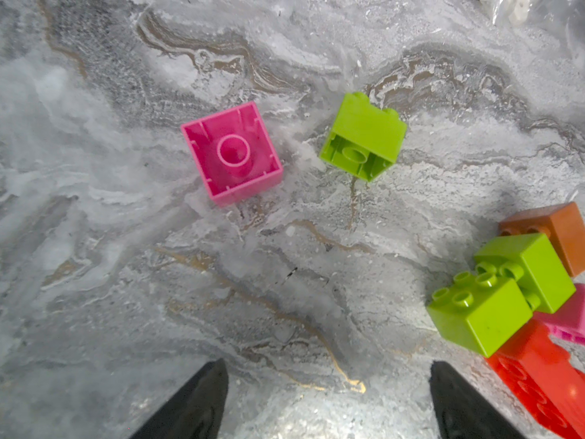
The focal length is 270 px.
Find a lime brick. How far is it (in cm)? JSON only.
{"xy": [364, 137], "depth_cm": 11.6}
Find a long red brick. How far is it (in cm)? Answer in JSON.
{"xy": [552, 394], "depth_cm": 12.2}
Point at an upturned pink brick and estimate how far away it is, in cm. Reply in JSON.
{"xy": [234, 152], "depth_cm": 12.0}
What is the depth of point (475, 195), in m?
0.163
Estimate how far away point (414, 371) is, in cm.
14.2
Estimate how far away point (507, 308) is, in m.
0.122
